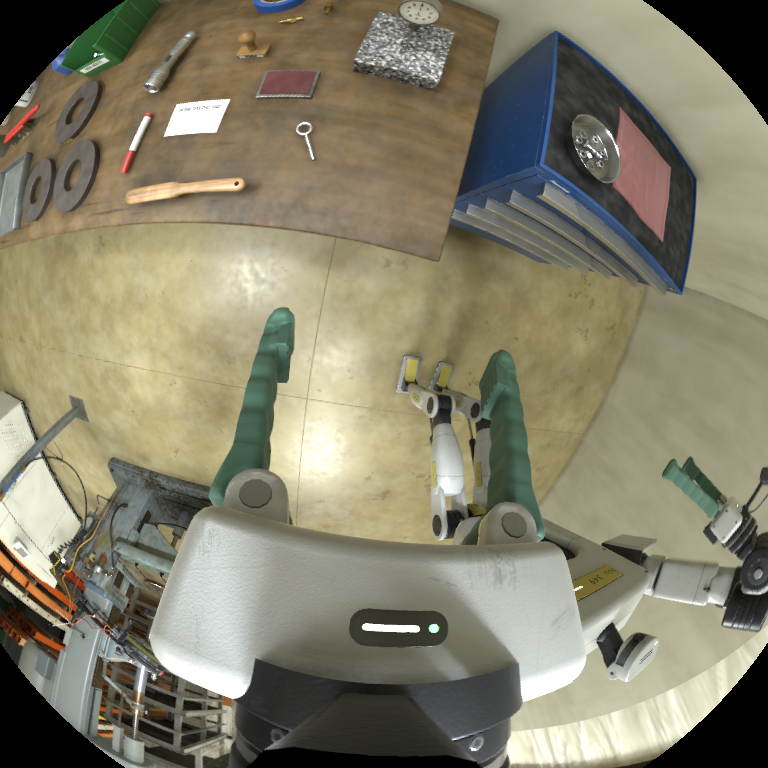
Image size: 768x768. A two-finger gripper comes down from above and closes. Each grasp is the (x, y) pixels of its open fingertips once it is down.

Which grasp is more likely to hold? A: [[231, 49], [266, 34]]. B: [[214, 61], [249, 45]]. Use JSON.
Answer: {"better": "A", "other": "finger_hits_object"}

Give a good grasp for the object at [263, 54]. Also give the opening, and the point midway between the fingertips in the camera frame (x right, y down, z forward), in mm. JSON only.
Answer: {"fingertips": [[236, 51], [260, 33]], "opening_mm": 57, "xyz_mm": [-238, -600, 167]}

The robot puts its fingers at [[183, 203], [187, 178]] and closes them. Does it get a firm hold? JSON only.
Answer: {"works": true}

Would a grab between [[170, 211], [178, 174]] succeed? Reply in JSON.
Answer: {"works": true}

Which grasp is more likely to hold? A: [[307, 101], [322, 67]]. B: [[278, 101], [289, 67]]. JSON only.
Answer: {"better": "B", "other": "off_balance"}

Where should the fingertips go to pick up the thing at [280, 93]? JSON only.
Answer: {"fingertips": [[279, 101], [291, 67]]}

